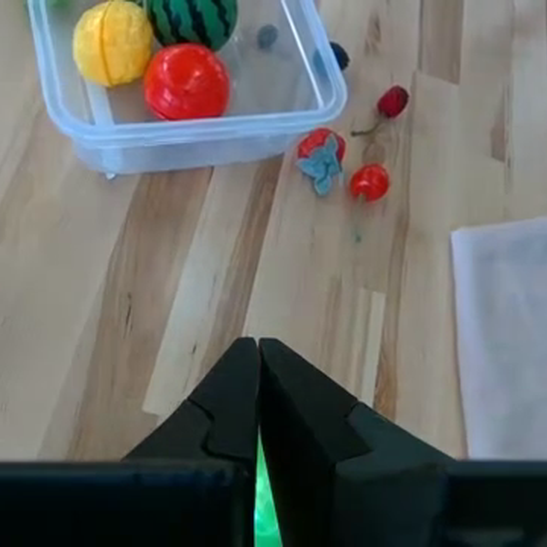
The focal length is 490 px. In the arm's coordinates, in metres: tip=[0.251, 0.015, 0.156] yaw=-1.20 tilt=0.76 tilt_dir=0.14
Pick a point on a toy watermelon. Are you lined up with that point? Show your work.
Toy watermelon: at (178, 23)
Spot straight below the gripper: (176, 431)
Offset right in the image: about -0.011 m
Offset up in the image: about 0.241 m
Image right, in the arm's axes = (cos(yaw), sin(yaw)) = (cos(-1.20), sin(-1.20)) = (0.362, -0.932)
Image up, in the arm's axes = (-sin(yaw), cos(yaw)) = (0.932, 0.362)
Move = offset right * image right + offset up * image up = -0.011 * (0.362, -0.932) + 0.241 * (0.932, 0.362) = (0.221, 0.097) m
Target = tip + move = (0.251, 0.015) + (0.221, 0.097) = (0.472, 0.112) m
Distance to move = sqrt(0.221^2 + 0.097^2) = 0.241 m
Lined up (within 0.02 m)? 0.241 >= 0.02, so no
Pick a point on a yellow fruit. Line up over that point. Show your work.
Yellow fruit: at (114, 31)
Spot straight below the gripper: (176, 431)
Offset right in the image: about -0.051 m
Offset up in the image: about 0.233 m
Image right, in the arm's axes = (cos(yaw), sin(yaw)) = (cos(-1.20), sin(-1.20)) = (0.362, -0.932)
Image up, in the arm's axes = (-sin(yaw), cos(yaw)) = (0.932, 0.362)
Move = offset right * image right + offset up * image up = -0.051 * (0.362, -0.932) + 0.233 * (0.932, 0.362) = (0.199, 0.132) m
Target = tip + move = (0.251, 0.015) + (0.199, 0.132) = (0.450, 0.147) m
Distance to move = sqrt(0.199^2 + 0.132^2) = 0.239 m
Lined up already (within 0.02 m)? 0.239 >= 0.02, so no
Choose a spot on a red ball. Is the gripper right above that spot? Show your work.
Red ball: at (184, 81)
Spot straight below the gripper: (176, 431)
Offset right in the image: about -0.006 m
Offset up in the image: about 0.201 m
Image right, in the arm's axes = (cos(yaw), sin(yaw)) = (cos(-1.20), sin(-1.20)) = (0.362, -0.932)
Image up, in the arm's axes = (-sin(yaw), cos(yaw)) = (0.932, 0.362)
Move = offset right * image right + offset up * image up = -0.006 * (0.362, -0.932) + 0.201 * (0.932, 0.362) = (0.185, 0.078) m
Target = tip + move = (0.251, 0.015) + (0.185, 0.078) = (0.436, 0.093) m
Distance to move = sqrt(0.185^2 + 0.078^2) = 0.201 m
Lined up (within 0.02 m)? 0.201 >= 0.02, so no
